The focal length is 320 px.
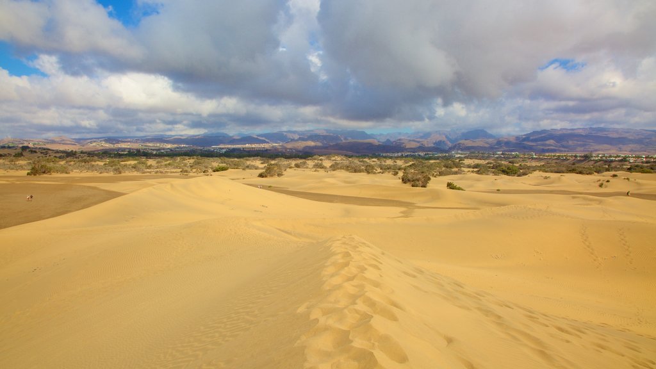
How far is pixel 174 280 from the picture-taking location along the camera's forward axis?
23.9ft

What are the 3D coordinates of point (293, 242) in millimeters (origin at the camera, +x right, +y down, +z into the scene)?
(-1137, 1924, 10492)

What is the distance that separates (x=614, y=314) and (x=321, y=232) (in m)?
9.33

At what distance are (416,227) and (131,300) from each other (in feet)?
38.2

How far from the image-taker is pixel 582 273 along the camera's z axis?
31.7ft

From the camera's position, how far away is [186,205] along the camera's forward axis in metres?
18.8

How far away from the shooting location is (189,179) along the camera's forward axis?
81.3 feet

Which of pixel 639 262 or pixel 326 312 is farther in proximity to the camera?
pixel 639 262

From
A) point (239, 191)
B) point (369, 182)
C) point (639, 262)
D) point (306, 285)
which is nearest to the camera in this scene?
point (306, 285)

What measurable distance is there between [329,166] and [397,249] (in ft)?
180

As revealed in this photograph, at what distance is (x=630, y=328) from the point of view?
5.94 m

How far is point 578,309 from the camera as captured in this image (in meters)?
6.79

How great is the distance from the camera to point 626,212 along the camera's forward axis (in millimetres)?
19156

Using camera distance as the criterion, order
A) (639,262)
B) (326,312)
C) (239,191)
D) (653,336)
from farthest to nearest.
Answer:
1. (239,191)
2. (639,262)
3. (653,336)
4. (326,312)

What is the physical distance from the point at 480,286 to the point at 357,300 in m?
5.35

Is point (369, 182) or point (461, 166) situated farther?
point (461, 166)

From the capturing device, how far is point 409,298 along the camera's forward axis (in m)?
4.39

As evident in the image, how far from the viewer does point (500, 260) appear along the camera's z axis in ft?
36.6

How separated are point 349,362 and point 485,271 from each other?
8.50 meters

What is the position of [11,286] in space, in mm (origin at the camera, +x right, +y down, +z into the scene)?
(-7674, 2475, 7660)

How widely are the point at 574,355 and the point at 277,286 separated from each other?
4.14 metres

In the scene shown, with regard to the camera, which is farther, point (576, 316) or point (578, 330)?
point (576, 316)

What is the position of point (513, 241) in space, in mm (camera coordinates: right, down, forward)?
(7336, 2268, 12508)
